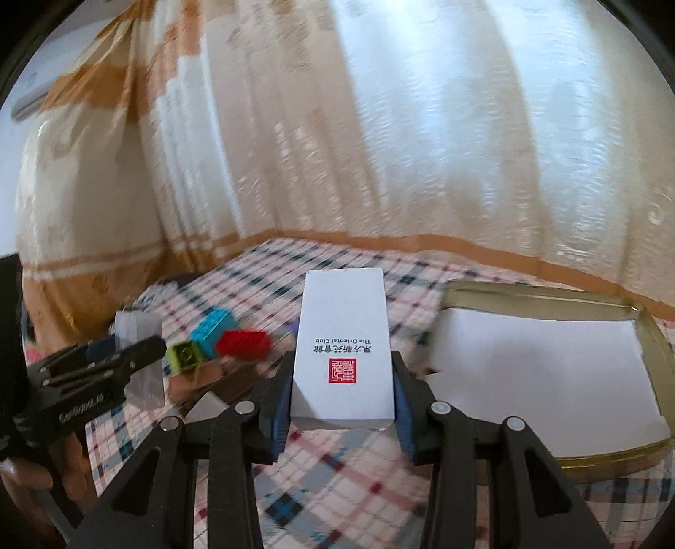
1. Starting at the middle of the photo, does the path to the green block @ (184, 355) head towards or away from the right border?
Away from.
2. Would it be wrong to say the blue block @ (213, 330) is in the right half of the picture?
Yes.
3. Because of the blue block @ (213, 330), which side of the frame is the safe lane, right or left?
Right.
